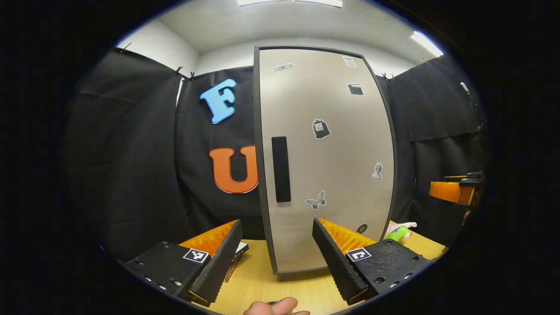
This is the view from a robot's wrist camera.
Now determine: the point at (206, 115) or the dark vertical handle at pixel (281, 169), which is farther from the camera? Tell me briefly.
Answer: The point at (206, 115) is more distant.
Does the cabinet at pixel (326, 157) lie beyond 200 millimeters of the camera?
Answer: yes
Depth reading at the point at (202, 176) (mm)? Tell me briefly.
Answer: Around 735 millimeters.
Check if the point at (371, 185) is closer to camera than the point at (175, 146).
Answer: yes
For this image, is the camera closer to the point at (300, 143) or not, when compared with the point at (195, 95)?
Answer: yes
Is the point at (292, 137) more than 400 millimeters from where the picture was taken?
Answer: no
